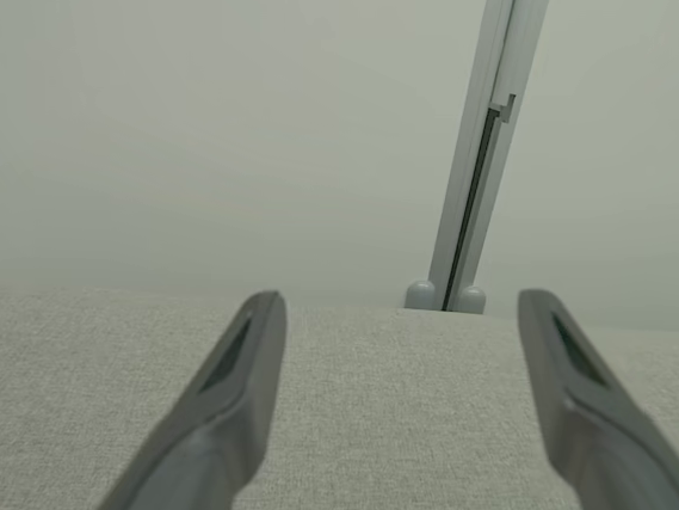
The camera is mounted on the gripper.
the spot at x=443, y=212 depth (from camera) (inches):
29.3
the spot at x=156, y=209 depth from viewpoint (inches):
28.8
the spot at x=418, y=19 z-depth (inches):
25.4
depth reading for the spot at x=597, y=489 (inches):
2.7
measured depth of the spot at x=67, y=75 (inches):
26.2
